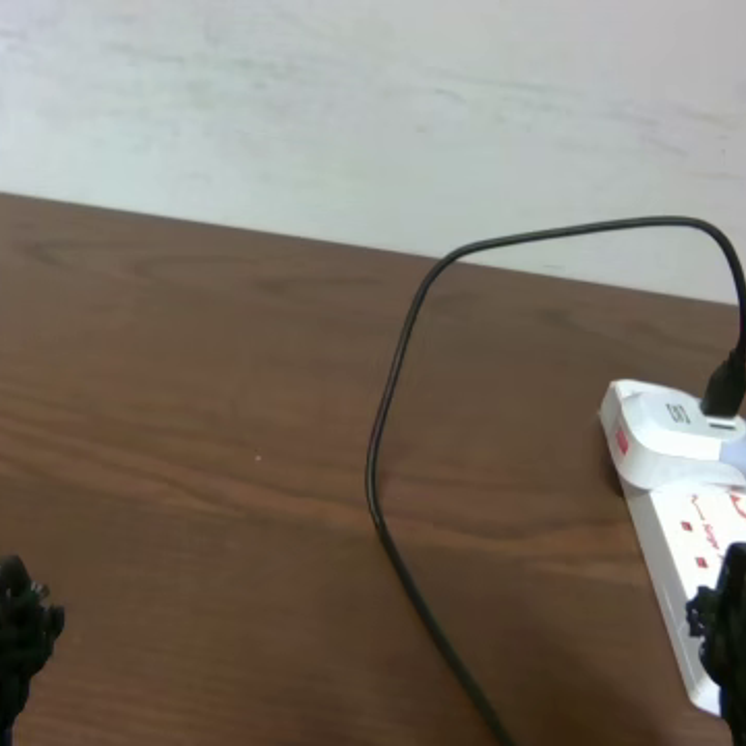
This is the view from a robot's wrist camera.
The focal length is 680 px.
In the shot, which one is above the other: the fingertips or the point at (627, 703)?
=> the fingertips
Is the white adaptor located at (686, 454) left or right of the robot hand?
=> right
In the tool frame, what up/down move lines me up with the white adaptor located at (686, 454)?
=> down 0.107 m
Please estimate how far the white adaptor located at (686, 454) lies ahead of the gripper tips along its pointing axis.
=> around 0.217 m
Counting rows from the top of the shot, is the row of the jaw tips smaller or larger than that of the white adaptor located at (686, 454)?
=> larger
